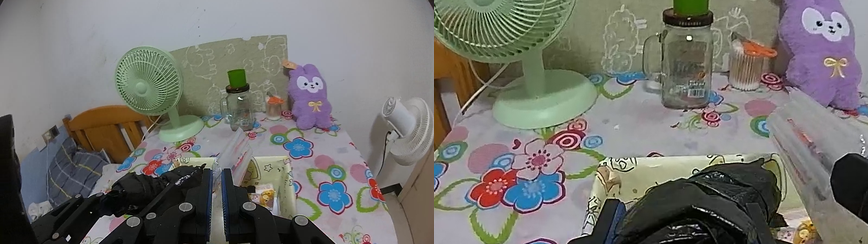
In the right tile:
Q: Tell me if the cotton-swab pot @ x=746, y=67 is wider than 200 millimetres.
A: no
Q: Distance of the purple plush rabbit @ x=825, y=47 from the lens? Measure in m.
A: roughly 0.506 metres
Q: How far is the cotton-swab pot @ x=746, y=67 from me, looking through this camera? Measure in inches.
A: roughly 22.0 inches
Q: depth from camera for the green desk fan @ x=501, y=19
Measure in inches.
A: roughly 13.7 inches
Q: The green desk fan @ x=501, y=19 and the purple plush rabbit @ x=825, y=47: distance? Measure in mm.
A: roughly 462 millimetres
